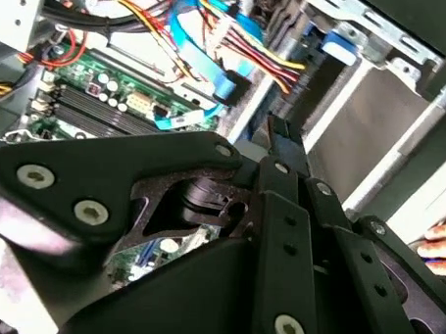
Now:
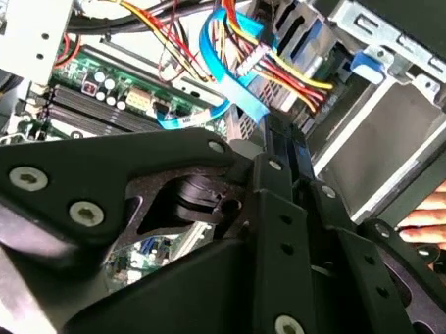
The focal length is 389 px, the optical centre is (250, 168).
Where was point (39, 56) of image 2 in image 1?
[17, 22]
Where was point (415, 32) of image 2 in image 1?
[379, 5]
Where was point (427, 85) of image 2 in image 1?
[405, 70]
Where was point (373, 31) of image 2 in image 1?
[339, 5]
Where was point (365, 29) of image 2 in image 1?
[330, 2]
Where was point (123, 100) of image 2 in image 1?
[125, 102]
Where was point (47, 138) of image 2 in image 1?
[53, 137]
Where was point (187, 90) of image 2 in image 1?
[188, 97]
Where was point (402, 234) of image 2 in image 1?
hidden
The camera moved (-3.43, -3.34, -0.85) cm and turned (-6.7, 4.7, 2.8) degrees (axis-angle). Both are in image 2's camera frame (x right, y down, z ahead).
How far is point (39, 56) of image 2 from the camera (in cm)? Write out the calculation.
Match in image 1: (17, 22)
Lens distortion: small
With the camera's turn undone = (17, 22) rotated by (6.7, -4.7, -2.8) degrees = (-52, -29)
Shift in x = -52 - 39 = -91 px
Pixels from centre = -52 - 250 = -302 px
Depth = (focal length * move right - pixels from centre * move ahead) / shift = (389 * (-3.43) - (-302) * (-0.85)) / (-91) = (-1334.27 - 256.7) / (-91) = -1590.97 / (-91) = 17.5 cm
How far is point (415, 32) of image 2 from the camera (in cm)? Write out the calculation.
Match in image 1: (379, 5)
Lens distortion: small
With the camera's turn undone = (379, 5) rotated by (6.7, -4.7, -2.8) degrees = (341, -53)
Shift in y = -53 - 32 = -85 px
Pixels from centre = -53 - 168 = -221 px
Depth = (focal length * move down - pixels from centre * move ahead) / shift = (389 * (-3.34) - (-221) * (-0.85)) / (-85) = (-1299.26 - 187.85) / (-85) = -1487.11 / (-85) = 17.5 cm
